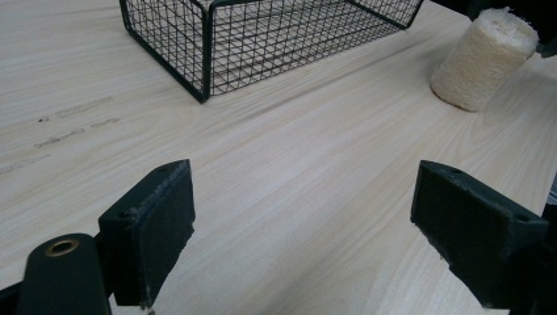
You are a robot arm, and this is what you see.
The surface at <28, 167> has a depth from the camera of 6.9 inches.
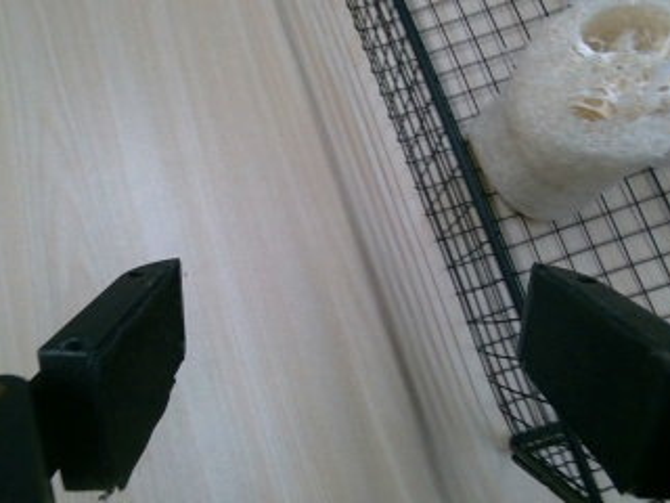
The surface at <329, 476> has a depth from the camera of 7.9 inches.
